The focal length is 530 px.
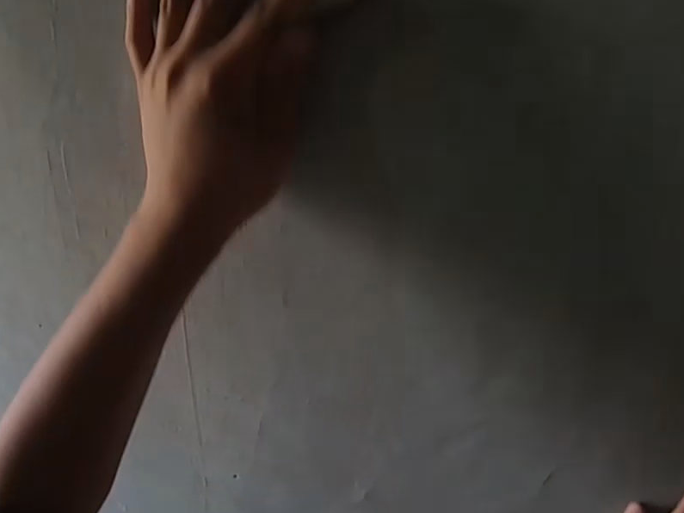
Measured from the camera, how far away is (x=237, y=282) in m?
0.358

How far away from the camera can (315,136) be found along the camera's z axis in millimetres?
278

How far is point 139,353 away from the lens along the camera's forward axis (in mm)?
285

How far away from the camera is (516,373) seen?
1.092ft

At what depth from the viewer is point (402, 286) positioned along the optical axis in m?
0.325

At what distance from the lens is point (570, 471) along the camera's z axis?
367 mm

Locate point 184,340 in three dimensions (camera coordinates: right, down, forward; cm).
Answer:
(-12.7, 6.8, 41.3)

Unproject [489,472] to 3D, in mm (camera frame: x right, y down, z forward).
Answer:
(122, 171, 392)

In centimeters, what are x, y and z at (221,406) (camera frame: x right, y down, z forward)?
(-10.5, 13.2, 44.7)

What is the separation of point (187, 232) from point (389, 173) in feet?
0.365

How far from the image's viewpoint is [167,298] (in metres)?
0.281

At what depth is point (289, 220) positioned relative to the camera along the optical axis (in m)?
0.324

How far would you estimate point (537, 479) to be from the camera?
383mm
